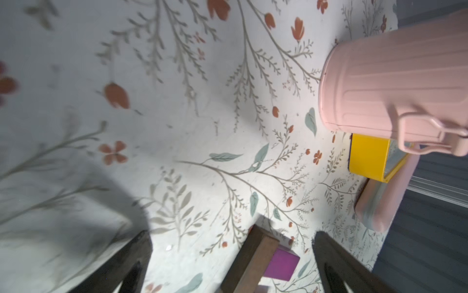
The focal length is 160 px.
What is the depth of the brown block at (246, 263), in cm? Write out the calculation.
Actual size: about 3.2 cm
Opposite edges: (235, 257), (264, 273)
Apparent size = sqrt((264 - 235)^2 + (273 - 257)^2) = 33 px
Distance from the camera = focal length * actual size / apparent size = 160 * 3.2 / 33 = 15.5 cm
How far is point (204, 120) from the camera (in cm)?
10.7
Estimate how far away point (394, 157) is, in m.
0.25
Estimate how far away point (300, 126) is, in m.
0.17
